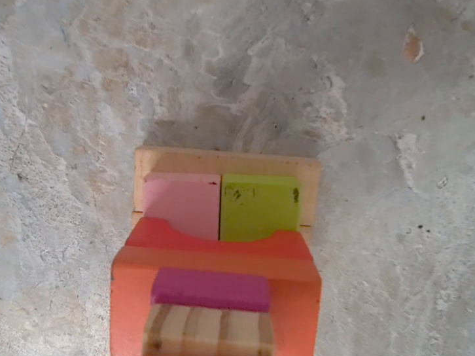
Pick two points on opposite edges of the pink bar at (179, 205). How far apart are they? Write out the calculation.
Real size ~ 2.8 cm
Opposite edges: (146, 205), (219, 207)
Apparent size = sqrt((219 - 146)**2 + (207 - 205)**2) = 73 px
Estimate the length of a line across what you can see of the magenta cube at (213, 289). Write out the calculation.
Real size ~ 3.0 cm
Opposite edges: (153, 285), (270, 294)
Apparent size = sqrt((270 - 153)**2 + (294 - 285)**2) = 117 px
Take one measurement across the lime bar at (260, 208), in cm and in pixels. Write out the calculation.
Real size ~ 2.9 cm
Opposite edges: (220, 207), (299, 209)
Apparent size = sqrt((299 - 220)**2 + (209 - 207)**2) = 79 px
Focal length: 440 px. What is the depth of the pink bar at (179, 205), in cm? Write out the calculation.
Depth = focal length * real size / apparent size = 440 * 2.8 / 73 = 16.9 cm
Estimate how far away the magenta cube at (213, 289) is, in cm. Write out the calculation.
Depth = focal length * real size / apparent size = 440 * 3.0 / 117 = 11.3 cm
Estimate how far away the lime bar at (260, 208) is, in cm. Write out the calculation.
Depth = focal length * real size / apparent size = 440 * 2.9 / 79 = 16.2 cm
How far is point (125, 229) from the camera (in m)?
0.201
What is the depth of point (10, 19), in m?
0.184
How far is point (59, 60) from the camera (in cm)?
18.6
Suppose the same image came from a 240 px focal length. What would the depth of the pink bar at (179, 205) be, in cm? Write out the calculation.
Depth = focal length * real size / apparent size = 240 * 2.8 / 73 = 9.2 cm
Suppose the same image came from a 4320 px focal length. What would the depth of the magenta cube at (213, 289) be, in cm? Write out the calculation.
Depth = focal length * real size / apparent size = 4320 * 3.0 / 117 = 110.8 cm
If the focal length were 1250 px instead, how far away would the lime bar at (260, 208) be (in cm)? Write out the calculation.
Depth = focal length * real size / apparent size = 1250 * 2.9 / 79 = 45.9 cm
